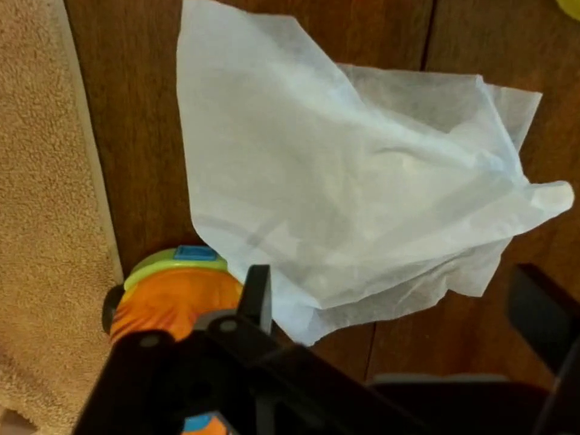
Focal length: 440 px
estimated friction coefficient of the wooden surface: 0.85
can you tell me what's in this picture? a crumpled white sheet lies on a dark wooden surface next to a fuzzy tan cloth and an orange and green plastic object, with black gripper parts in front.
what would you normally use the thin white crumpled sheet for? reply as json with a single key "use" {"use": "wiping or wrapping things"}
From where this photo was taken, how far away is the orange toy located at 178,295 in centimetres? 22.5
Checking: how far is the paper towel located at 342,194 from my camera right now in centimetres? 24.3
Does the point at 331,164 lie beyond 10 cm of the camera? Yes or no? Yes
Find the distance between the point at 331,164 and the point at 59,299. In centimetres, please. 17.9
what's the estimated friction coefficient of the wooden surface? the wooden surface's estimated friction coefficient is 0.85.
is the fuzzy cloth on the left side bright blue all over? no, the fuzzy cloth on the left is tan.
